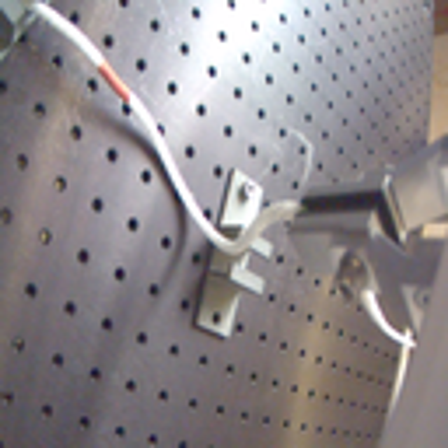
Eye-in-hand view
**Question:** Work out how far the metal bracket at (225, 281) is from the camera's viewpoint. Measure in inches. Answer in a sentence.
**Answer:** The distance from the camera to the metal bracket at (225, 281) comes out to 9.8 inches.

